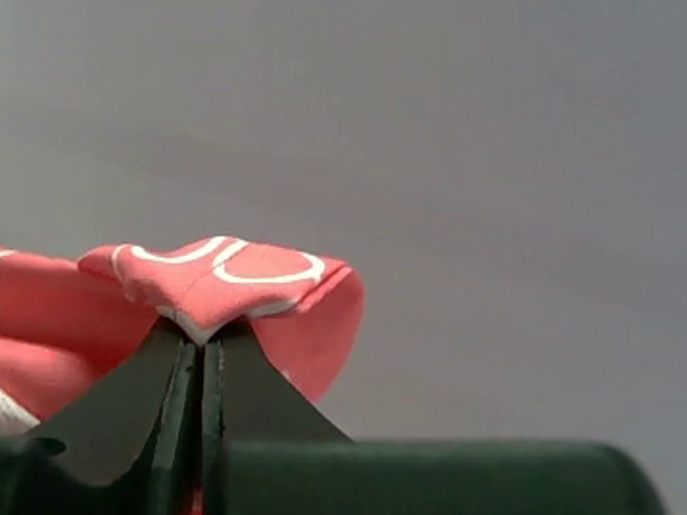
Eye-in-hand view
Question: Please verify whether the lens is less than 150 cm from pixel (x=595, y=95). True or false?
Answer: true

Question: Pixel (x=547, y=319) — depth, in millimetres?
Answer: About 685 mm.

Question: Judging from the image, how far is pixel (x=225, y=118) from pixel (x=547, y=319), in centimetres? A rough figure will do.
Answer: The distance is about 37 cm.

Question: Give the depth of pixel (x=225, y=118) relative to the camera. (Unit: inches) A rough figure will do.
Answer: Around 30 in.

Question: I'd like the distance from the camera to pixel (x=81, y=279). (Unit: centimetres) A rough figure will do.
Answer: Depth: 16 cm.

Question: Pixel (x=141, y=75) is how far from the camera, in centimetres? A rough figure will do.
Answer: Around 80 cm.

